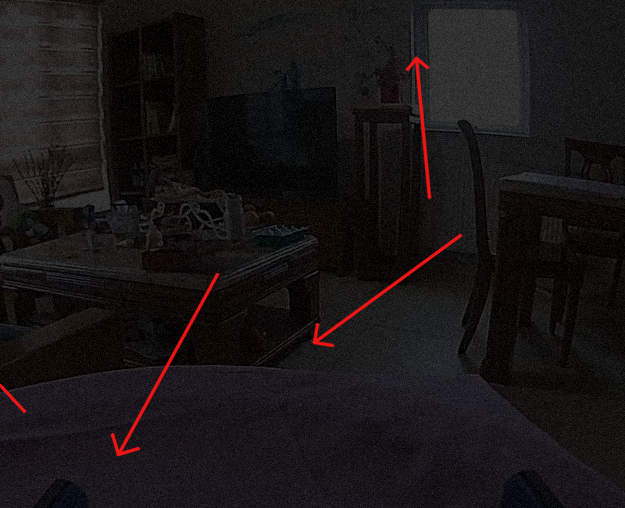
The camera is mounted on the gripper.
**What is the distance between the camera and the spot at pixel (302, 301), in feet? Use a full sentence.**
The spot at pixel (302, 301) appears at a camera distance of 8.4 ft.

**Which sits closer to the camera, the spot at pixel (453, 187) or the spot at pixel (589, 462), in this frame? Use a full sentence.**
Of the spot at pixel (589, 462) and the spot at pixel (453, 187), the one nearer the lens is the spot at pixel (589, 462).

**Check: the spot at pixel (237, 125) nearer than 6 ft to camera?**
nope

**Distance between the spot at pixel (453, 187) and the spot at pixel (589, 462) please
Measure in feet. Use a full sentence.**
The Euclidean distance from the spot at pixel (453, 187) to the spot at pixel (589, 462) measures 8.0 ft.

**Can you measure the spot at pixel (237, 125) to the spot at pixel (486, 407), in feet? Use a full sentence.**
The actual distance between the spot at pixel (237, 125) and the spot at pixel (486, 407) is close to 13.0 ft.

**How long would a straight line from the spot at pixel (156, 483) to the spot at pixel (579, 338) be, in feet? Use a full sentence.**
The spot at pixel (156, 483) and the spot at pixel (579, 338) are 9.0 ft apart.

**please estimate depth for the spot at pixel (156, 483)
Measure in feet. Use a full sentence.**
The estimated depth of the spot at pixel (156, 483) from the camera is 1.0 ft.

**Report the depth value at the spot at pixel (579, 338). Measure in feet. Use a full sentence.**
From where the picture was taken, the spot at pixel (579, 338) is about 8.3 ft away.

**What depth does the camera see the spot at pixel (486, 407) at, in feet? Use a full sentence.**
The distance from the camera to the spot at pixel (486, 407) is 1.3 ft.

